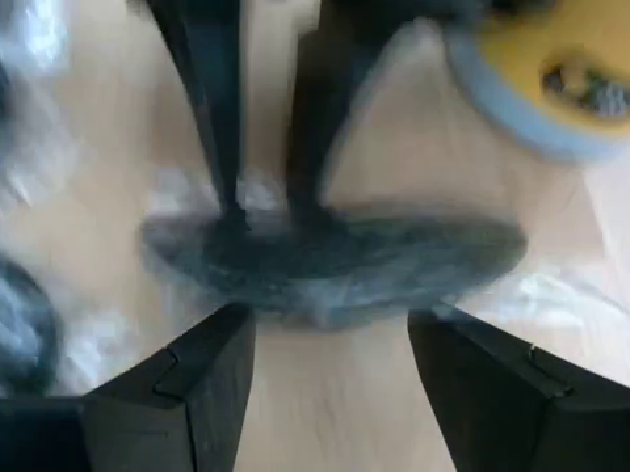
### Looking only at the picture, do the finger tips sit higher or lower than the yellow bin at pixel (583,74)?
Lower.

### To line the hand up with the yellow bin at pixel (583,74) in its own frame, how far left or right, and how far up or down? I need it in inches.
4.1 in to the right / 2.3 in up.

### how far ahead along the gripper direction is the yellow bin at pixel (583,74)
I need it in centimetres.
8.1 cm.

